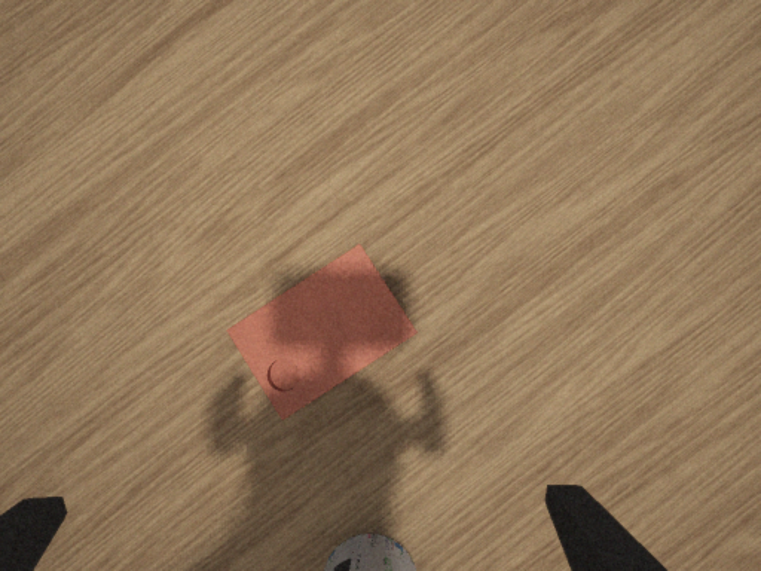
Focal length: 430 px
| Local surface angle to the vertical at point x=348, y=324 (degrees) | 90 degrees |
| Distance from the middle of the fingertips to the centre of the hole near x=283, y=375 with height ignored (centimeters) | 6 cm |
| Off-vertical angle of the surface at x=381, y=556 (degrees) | 0 degrees |
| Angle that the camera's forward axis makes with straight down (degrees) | 3 degrees |
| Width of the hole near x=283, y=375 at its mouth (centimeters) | 2 cm |
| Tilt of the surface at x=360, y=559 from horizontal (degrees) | 90 degrees |
